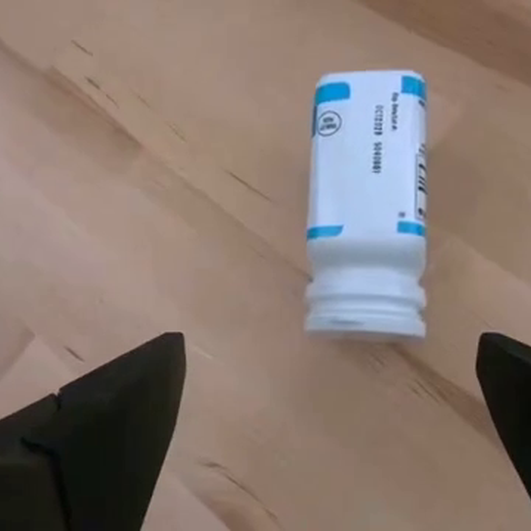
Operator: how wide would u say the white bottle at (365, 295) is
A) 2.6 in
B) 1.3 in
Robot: B) 1.3 in
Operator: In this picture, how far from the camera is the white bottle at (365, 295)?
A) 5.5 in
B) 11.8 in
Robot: A) 5.5 in
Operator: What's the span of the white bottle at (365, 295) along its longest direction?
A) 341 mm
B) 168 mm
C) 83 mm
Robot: C) 83 mm
